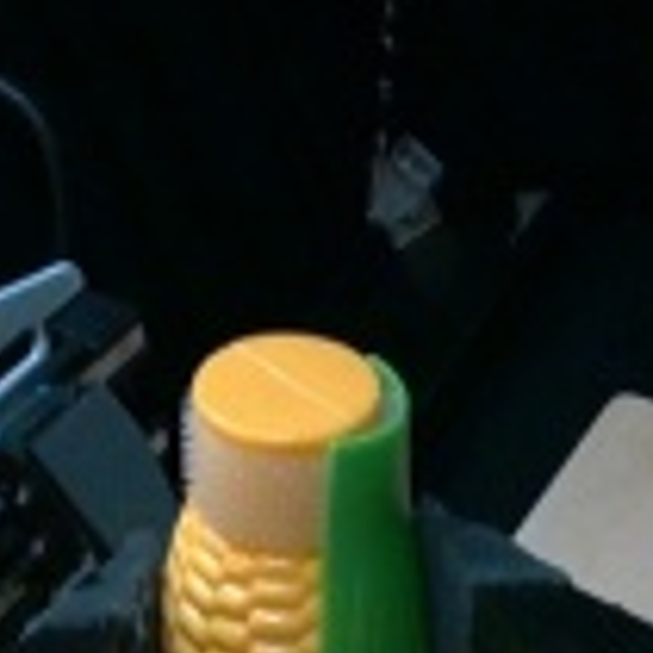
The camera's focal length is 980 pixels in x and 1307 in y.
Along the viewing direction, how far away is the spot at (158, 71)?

59.9 cm

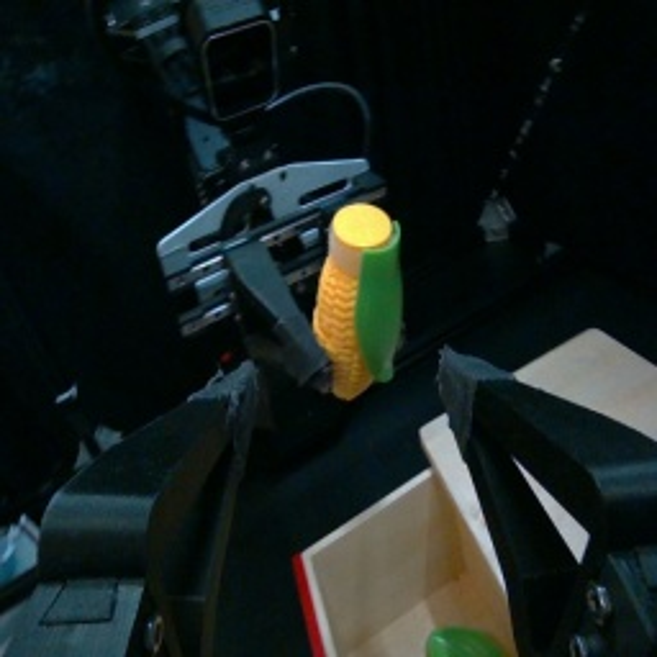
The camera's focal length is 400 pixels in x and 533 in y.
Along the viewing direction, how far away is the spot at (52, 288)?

54.6 cm

